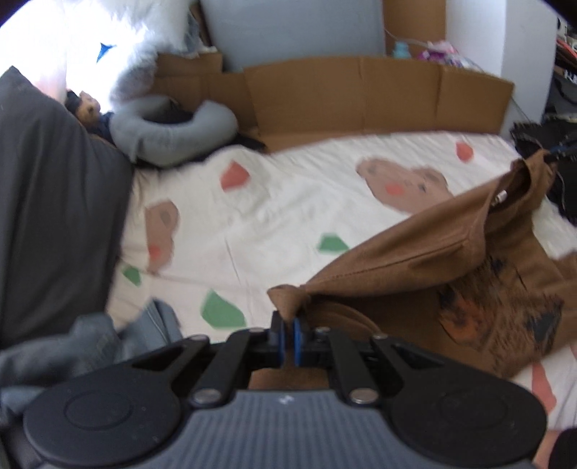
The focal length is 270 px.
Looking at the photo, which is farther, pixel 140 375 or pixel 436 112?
pixel 436 112

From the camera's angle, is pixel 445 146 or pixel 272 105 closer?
pixel 445 146

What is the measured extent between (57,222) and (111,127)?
24.6 cm

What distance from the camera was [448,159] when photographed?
1.683 feet

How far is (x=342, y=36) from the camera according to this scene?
0.482 metres

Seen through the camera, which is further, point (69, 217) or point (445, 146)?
point (445, 146)

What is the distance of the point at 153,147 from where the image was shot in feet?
1.460

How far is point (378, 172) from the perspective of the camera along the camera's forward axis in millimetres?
505

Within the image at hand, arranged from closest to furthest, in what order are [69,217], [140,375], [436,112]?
[140,375] < [69,217] < [436,112]

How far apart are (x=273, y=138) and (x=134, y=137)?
37.3 centimetres

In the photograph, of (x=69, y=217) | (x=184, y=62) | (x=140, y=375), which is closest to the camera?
(x=140, y=375)

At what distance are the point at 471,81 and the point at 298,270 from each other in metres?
0.662

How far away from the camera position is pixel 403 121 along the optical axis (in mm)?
616

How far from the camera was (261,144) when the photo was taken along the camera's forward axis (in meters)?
0.613

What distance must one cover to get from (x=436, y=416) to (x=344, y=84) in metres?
0.698

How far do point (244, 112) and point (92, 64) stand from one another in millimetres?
461

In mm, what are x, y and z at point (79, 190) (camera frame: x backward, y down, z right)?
(-352, -116, -350)

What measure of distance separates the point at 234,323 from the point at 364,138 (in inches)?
20.06

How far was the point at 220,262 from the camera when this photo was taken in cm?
42.1

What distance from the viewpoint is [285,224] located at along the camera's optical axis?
0.458m

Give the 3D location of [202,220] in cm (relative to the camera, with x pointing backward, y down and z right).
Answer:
(-46.3, -6.7, -14.7)

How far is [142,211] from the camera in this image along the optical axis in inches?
18.11

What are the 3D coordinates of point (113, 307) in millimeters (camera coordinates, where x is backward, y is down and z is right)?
(-402, 88, -303)
